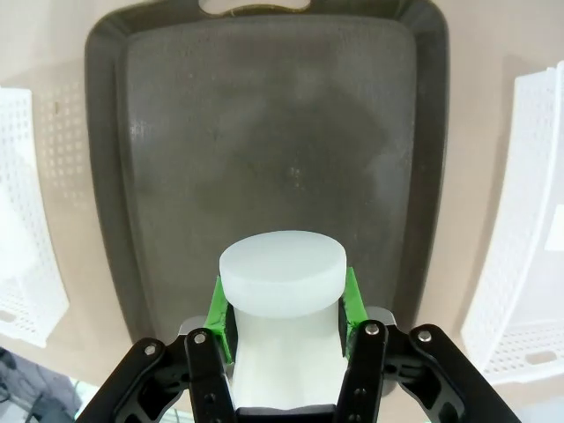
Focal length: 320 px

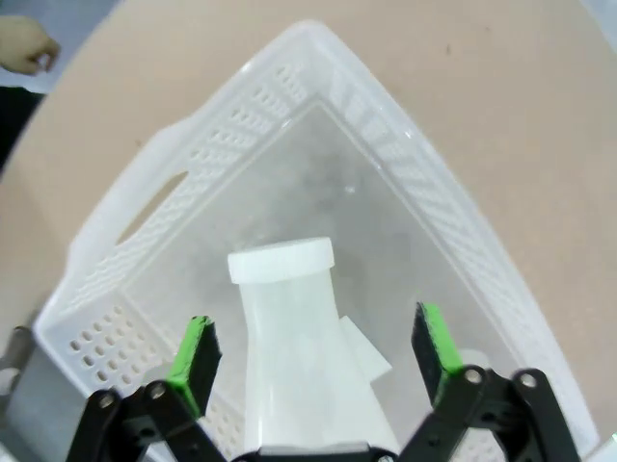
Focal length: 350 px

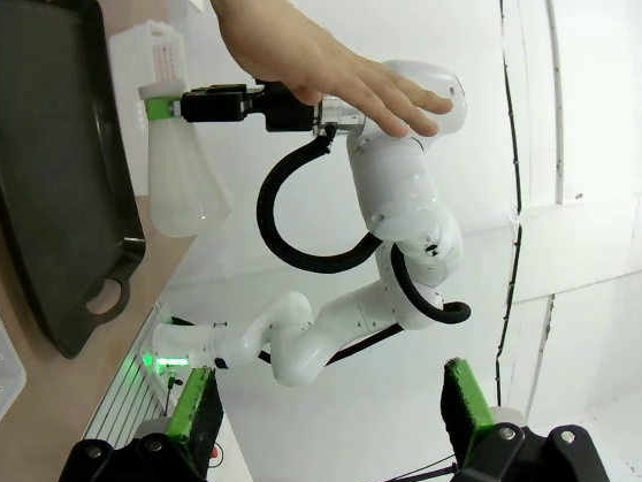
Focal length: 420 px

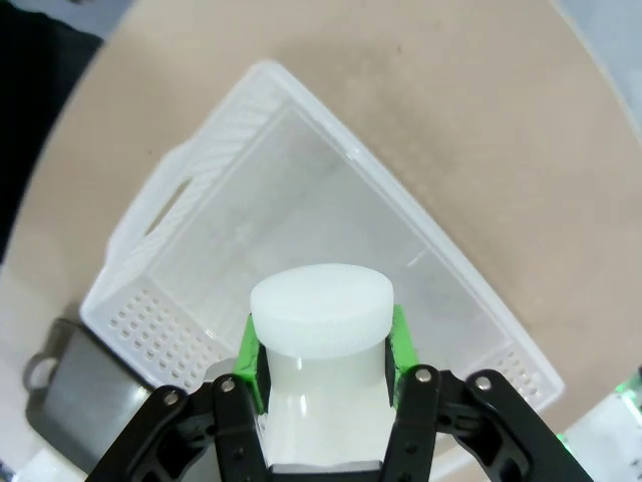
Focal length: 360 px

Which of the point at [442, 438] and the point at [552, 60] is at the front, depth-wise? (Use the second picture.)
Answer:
point at [442, 438]
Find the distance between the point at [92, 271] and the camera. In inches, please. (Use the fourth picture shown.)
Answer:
11.4
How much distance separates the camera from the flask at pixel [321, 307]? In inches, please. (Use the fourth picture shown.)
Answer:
4.8
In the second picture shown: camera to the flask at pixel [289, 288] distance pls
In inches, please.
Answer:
6.3
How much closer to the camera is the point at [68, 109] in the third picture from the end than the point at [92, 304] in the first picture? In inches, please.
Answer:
5.2
